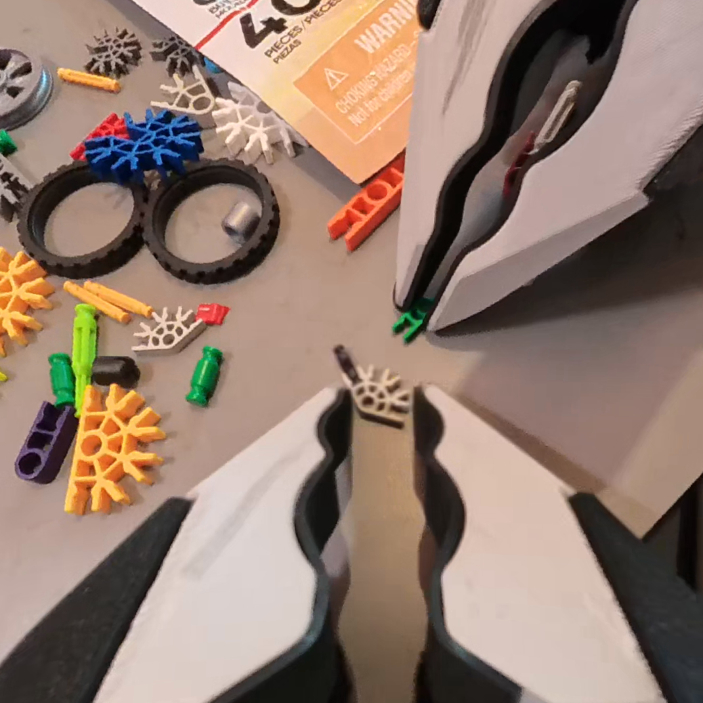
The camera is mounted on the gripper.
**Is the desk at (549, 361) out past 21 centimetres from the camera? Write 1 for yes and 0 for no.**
0

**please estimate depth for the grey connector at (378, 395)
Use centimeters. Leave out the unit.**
15.6

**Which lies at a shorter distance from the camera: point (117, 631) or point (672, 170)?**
point (117, 631)

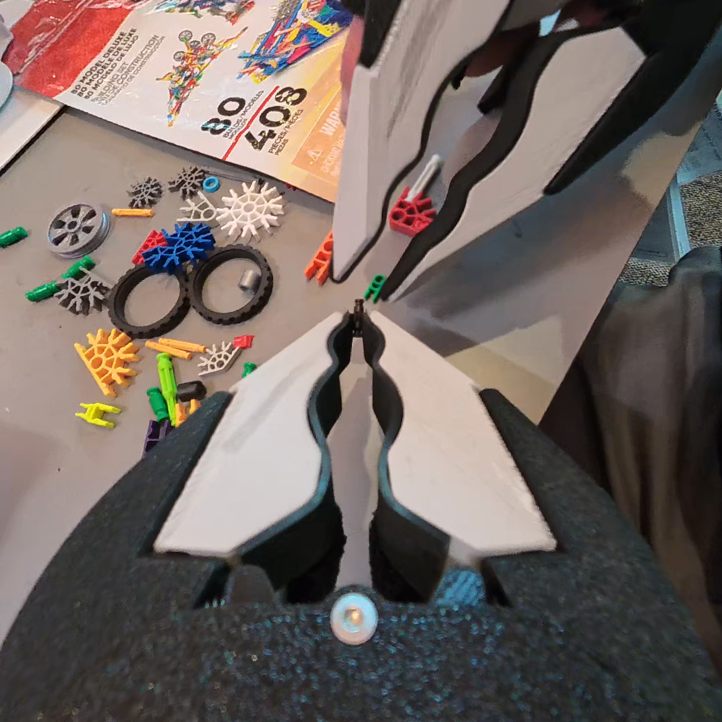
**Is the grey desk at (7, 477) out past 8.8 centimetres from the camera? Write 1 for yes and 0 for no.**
1

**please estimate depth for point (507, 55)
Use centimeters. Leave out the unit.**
14.4

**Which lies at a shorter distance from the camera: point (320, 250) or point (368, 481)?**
point (368, 481)

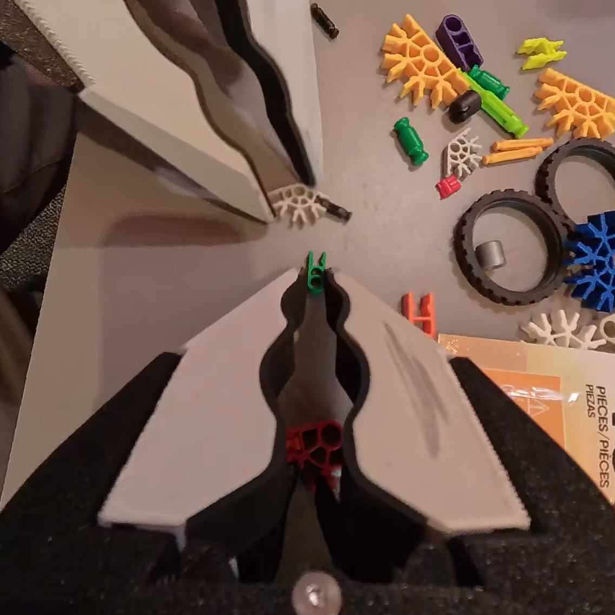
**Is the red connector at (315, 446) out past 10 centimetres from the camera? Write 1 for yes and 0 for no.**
1

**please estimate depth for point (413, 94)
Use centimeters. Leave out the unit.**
17.2

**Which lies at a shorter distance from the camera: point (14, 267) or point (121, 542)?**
point (121, 542)

